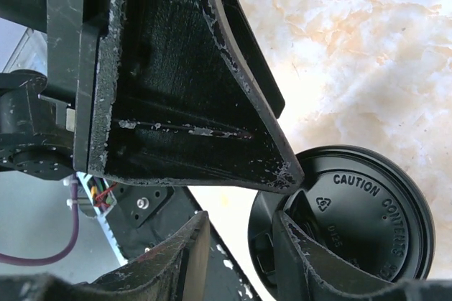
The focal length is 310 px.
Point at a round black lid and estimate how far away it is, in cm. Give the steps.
Location: (358, 207)
Edge pixels: (249, 228), (428, 205)
Span in the image = √((428 - 249)² + (228 - 205)²) = 180 px
True span ≈ 8.2 cm
Depth = focal length · true span / span in the image = 310 · 8.2 / 180 = 14.1 cm
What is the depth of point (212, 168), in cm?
12.4
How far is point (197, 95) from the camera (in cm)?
10.5
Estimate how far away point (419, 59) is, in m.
0.24
